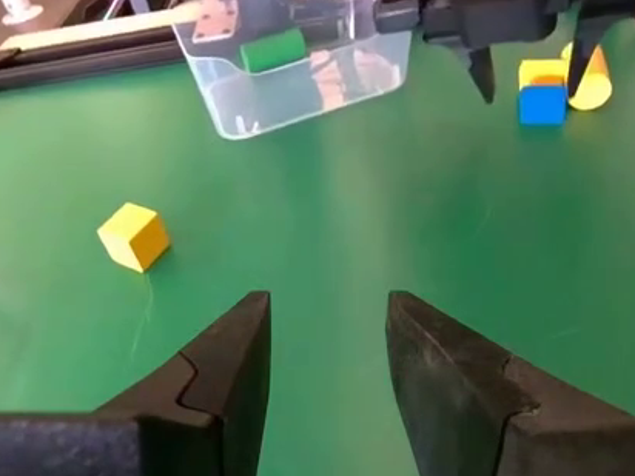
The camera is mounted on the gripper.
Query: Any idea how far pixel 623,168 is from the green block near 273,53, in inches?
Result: 11.9 in
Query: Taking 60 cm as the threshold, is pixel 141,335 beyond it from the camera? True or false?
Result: False
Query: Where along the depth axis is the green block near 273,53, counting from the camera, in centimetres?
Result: 46.6 cm
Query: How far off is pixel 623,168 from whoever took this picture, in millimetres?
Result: 339 mm
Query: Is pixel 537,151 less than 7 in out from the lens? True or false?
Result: False
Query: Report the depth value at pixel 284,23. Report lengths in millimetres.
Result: 522 mm
